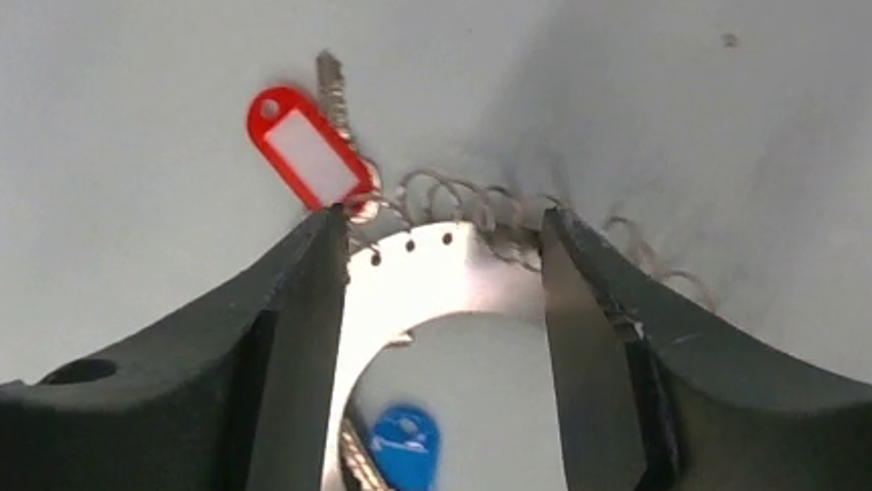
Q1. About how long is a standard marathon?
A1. A standard marathon is about 42.2 kilometers long.

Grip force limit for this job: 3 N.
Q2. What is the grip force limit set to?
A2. 3 N

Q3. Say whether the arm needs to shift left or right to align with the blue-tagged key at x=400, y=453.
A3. Left.

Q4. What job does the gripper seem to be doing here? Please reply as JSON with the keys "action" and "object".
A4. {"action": "grasping or handling", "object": "curved metal ring holding tagged keys"}

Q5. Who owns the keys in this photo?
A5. The photo can't tell.

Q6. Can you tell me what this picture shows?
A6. Two dark gripper fingers reach over a curved metal piece with small rings along its edge, with keys and colored plastic tags lying on a grey surface.

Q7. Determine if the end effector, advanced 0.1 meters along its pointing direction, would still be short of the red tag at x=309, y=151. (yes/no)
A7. No.

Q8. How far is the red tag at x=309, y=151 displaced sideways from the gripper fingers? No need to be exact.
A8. 0.04 meters left.

